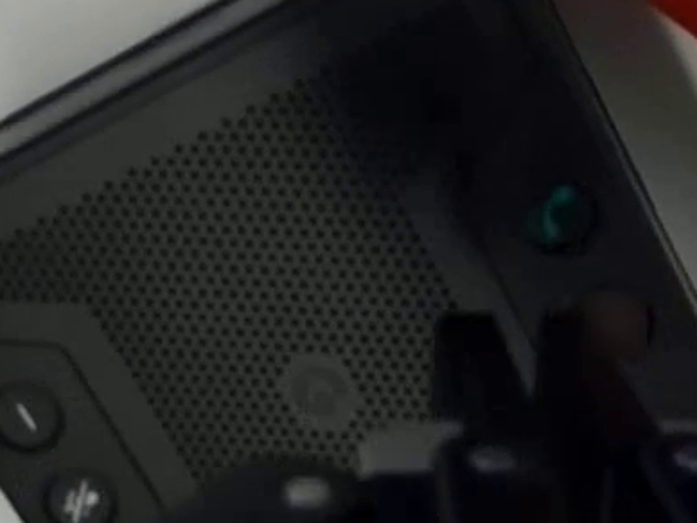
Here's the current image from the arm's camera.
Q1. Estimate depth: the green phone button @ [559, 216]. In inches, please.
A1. 8.3

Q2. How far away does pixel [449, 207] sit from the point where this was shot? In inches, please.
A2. 8.3

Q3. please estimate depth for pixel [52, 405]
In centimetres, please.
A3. 22.1

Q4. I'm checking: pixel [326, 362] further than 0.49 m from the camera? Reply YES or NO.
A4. NO

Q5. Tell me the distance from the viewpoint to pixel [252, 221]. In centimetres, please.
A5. 21.2

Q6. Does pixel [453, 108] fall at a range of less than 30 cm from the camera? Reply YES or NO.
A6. YES

